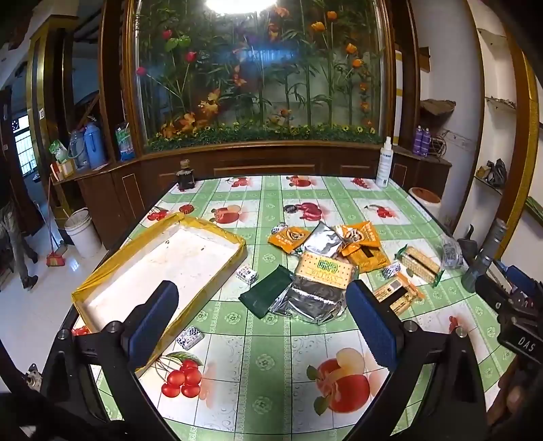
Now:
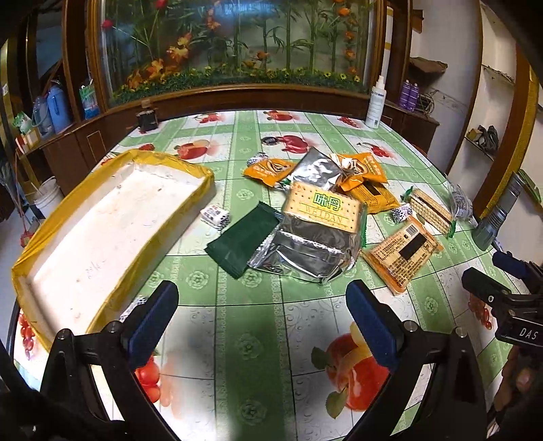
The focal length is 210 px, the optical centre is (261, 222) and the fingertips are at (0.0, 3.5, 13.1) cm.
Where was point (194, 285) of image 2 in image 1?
[230, 321]
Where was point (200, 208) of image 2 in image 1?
[236, 267]
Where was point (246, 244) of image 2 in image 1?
[268, 296]
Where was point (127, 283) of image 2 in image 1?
[182, 318]
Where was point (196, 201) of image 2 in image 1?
[233, 263]
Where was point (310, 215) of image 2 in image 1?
[314, 276]
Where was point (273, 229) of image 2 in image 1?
[287, 286]
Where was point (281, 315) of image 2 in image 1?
[288, 343]
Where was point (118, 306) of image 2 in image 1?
[173, 332]
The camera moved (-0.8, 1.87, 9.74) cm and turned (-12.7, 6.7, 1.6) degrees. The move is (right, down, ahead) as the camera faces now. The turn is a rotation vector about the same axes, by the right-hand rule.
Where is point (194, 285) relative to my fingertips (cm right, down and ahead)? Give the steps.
In image 1: (230, 321)
Lens distortion: too large to triangulate
Estimated depth ~ 19.0 cm
Right of the camera ~ -6.4 cm
Down from the camera ~ 6.1 cm
Offset = (right, down, depth) - fingertips = (-6.4, 6.1, 19.0) - (0.0, 3.5, 13.1) = (-6.4, 2.6, 5.9) cm
Between the fingers? no
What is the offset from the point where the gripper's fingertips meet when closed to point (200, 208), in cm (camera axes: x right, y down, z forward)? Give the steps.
In image 1: (236, 267)
Lens distortion: too large to triangulate
Estimated depth ~ 25.6 cm
Right of the camera ~ -7.6 cm
Down from the camera ~ -1.8 cm
Offset = (right, down, depth) - fingertips = (-7.6, -1.8, 25.6) - (0.0, 3.5, 13.1) = (-7.6, -5.3, 12.5) cm
Between the fingers? no
